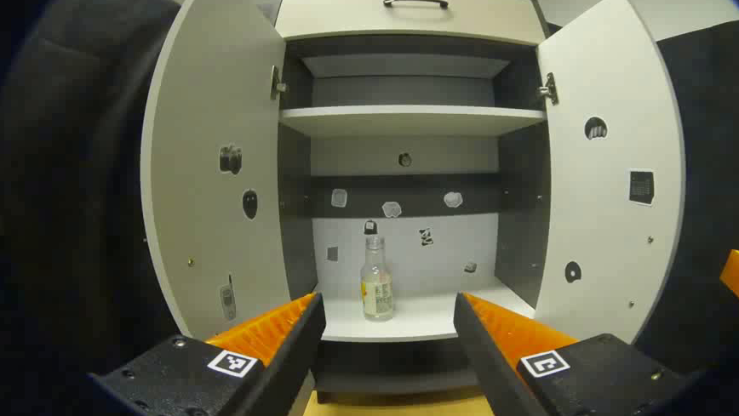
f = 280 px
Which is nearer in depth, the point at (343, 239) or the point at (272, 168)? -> The point at (272, 168)
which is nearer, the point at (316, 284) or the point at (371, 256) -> The point at (371, 256)
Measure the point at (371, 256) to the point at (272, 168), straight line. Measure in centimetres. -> 25.0cm
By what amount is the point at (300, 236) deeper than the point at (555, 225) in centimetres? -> 21.0cm
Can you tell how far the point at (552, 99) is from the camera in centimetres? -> 33.6cm
